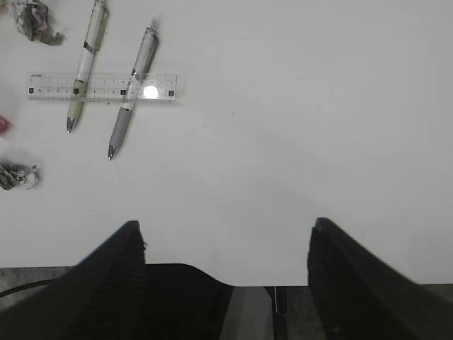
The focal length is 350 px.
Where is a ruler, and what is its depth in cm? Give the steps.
Position in the image: (49, 86)
Edges: (27, 86), (176, 88)
Size in pixels = √((176 - 27)² + (88 - 86)²) = 149 px
Real size ≈ 16.1 cm
Distance = focal length × real size / size in pixels = 350 × 16.1 / 149 = 37.8 cm
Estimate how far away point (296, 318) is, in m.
1.077
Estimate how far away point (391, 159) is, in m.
0.325
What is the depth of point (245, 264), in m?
0.346
